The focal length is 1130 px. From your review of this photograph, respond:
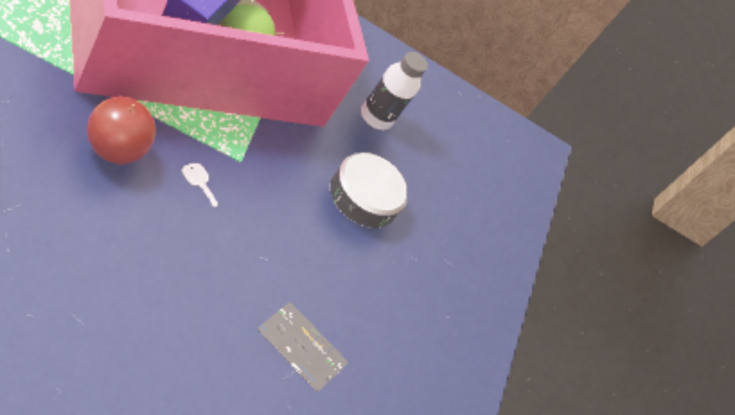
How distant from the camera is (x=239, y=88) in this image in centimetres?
123.9

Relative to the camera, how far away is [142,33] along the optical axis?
44.64 inches

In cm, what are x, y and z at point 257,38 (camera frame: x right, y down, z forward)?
(-11.6, -17.9, 118.4)

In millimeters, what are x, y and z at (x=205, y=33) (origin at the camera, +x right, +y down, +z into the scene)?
(-168, -181, 1153)

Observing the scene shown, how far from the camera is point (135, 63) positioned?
3.839 feet

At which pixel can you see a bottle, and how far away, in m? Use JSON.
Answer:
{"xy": [394, 92], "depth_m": 1.323}

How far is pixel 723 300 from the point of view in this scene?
109.67 inches

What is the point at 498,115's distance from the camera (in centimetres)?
149.0

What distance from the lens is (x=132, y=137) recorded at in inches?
43.99

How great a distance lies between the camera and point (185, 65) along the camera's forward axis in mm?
1189

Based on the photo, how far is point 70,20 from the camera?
123.9 cm
